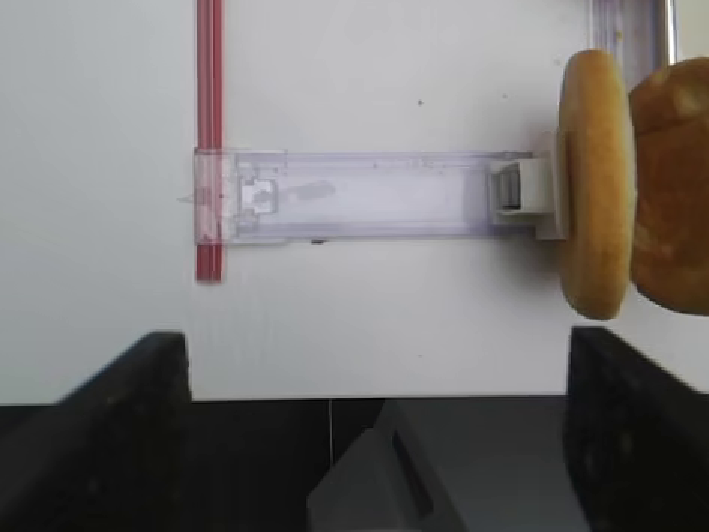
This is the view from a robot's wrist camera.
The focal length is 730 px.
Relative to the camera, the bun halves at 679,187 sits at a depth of 25 cm.
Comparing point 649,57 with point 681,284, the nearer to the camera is point 681,284.
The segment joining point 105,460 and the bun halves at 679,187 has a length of 22 cm.
